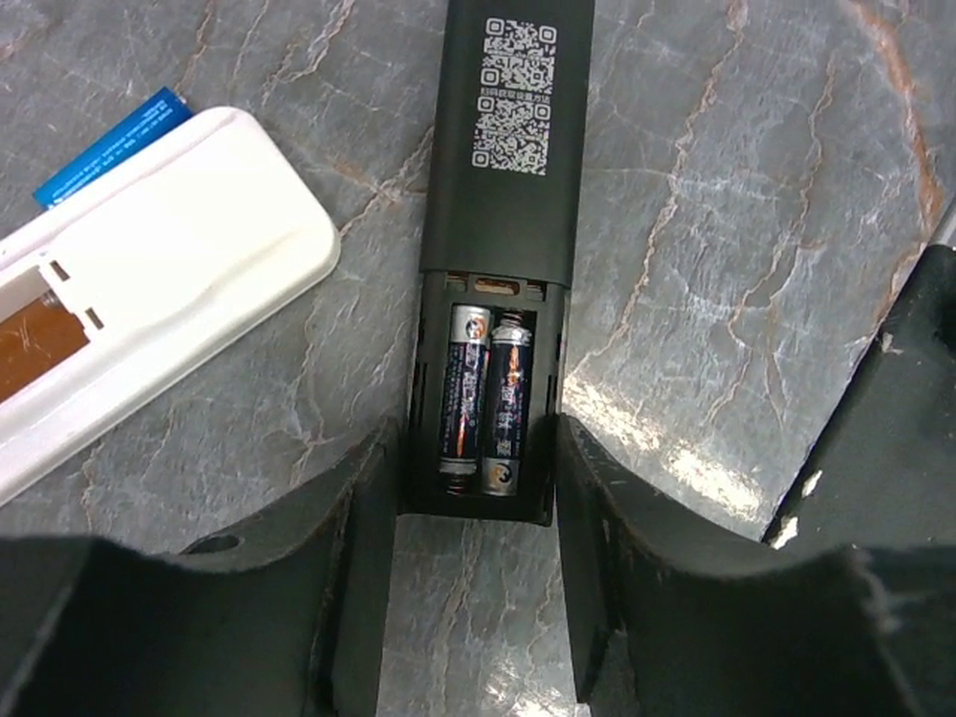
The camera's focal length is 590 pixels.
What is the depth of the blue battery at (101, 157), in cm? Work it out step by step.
Physical size ≈ 4.3 cm
Edge pixels: (39, 205), (181, 98)
Apparent size = sqrt((181 - 39)^2 + (205 - 98)^2) = 178 px
Depth = focal length * physical size / apparent size = 590 * 4.3 / 178 = 14.3 cm
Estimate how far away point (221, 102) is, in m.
0.157
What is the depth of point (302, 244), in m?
0.139
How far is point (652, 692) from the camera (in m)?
0.071
